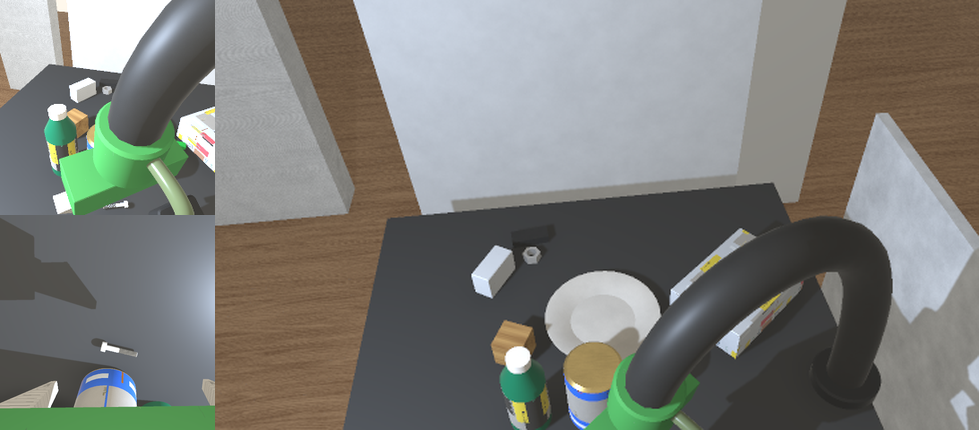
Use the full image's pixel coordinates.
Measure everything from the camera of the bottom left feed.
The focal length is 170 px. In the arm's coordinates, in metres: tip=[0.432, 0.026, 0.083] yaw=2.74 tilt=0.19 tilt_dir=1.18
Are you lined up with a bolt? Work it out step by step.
Bolt: pixel (117, 350)
Spot straight below the gripper: (129, 330)
Gap right in the picture ≈ -0.014 m
Gap up in the picture ≈ -0.020 m
Picture right, in the arm's axes = (cos(yaw), sin(yaw)) = (cos(2.74), sin(2.74)) = (-0.920, 0.391)
Picture up, in the arm's axes = (-sin(yaw), cos(yaw)) = (-0.391, -0.920)
Move = gap right · picture right + gap up · picture up = -0.014 · (-0.920, 0.391) + (-0.020) · (-0.391, -0.920) = (0.021, 0.013) m
Goal = tip + move = (0.432, 0.026) + (0.021, 0.013) = (0.453, 0.039) m
Distance to move = √(0.021² + 0.013²) = 0.025 m
Lined up (within 0.02 m)? 0.025 ≥ 0.02, so no
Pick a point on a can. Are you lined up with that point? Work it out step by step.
Can: pixel (107, 389)
Spot straight below the gripper: (129, 330)
Gap right in the picture ≈ -0.025 m
Gap up in the picture ≈ -0.051 m
Picture right, in the arm's axes = (cos(yaw), sin(yaw)) = (cos(2.74), sin(2.74)) = (-0.920, 0.391)
Picture up, in the arm's axes = (-sin(yaw), cos(yaw)) = (-0.391, -0.920)
Move = gap right · picture right + gap up · picture up = -0.025 · (-0.920, 0.391) + (-0.051) · (-0.391, -0.920) = (0.043, 0.037) m
Goal = tip + move = (0.432, 0.026) + (0.043, 0.037) = (0.475, 0.063) m
Distance to move = √(0.043² + 0.037²) = 0.057 m
Lined up (within 0.02 m)? 0.057 ≥ 0.02, so no
